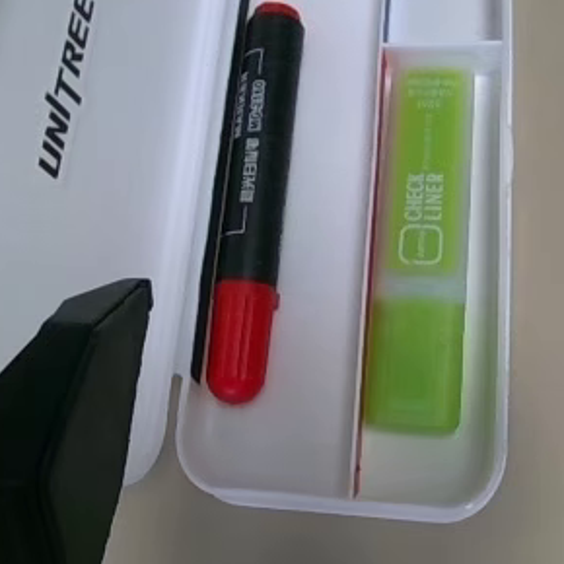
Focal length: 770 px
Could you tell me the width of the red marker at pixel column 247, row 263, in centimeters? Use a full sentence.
Side to side, the width of the red marker at pixel column 247, row 263 is about 1.7 centimeters.
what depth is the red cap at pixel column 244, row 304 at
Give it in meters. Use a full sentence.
The red cap at pixel column 244, row 304 is at a depth of 0.211 meters.
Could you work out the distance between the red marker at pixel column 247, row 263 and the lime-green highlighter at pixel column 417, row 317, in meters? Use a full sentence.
A straight line from the red marker at pixel column 247, row 263 to the lime-green highlighter at pixel column 417, row 317 would be 0.049 meters long.
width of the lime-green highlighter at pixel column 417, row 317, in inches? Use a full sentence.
The width across the lime-green highlighter at pixel column 417, row 317 works out to 1.0 inches.
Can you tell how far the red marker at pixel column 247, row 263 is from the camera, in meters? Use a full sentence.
Along the camera's viewing axis, the red marker at pixel column 247, row 263 is 0.213 meters out.
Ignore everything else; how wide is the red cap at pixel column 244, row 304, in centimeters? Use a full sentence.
From the image, the width of the red cap at pixel column 244, row 304 is estimated at 1.6 centimeters.
